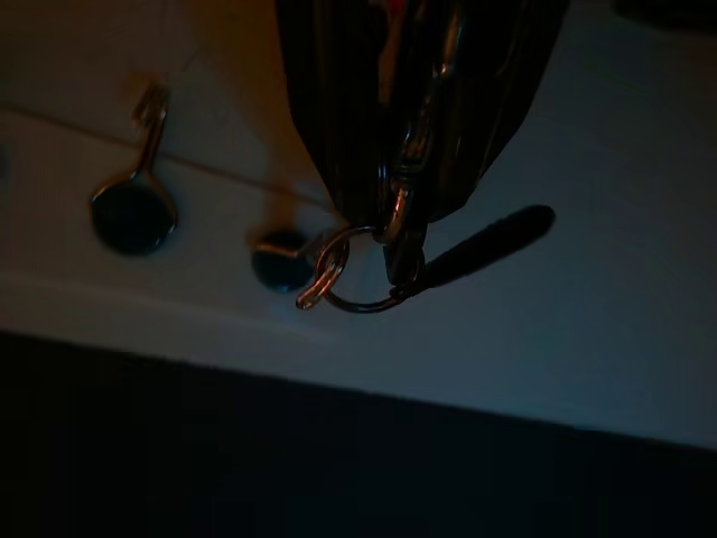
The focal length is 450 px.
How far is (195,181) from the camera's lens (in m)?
0.145

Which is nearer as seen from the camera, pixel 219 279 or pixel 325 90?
pixel 325 90

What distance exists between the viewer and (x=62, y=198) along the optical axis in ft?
0.446

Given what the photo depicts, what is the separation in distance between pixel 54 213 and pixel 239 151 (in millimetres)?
60

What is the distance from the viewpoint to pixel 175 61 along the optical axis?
0.134 m

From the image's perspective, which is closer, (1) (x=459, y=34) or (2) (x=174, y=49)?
(1) (x=459, y=34)

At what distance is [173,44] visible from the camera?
0.132m

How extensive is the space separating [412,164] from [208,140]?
8.8 cm

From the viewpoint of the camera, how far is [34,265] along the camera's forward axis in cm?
14.0

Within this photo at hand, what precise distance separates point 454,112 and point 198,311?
121 millimetres

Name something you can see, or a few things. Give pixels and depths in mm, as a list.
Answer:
- hook [319,283]: 137 mm

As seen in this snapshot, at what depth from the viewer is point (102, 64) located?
0.129m

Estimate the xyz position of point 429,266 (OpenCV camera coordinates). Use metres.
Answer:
(0.017, -0.002, 0.106)

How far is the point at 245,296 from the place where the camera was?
0.163m

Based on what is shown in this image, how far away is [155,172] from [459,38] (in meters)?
0.111

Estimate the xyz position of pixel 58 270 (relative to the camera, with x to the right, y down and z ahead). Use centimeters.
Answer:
(-9.7, -0.2, 14.2)

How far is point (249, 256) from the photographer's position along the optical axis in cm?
15.9
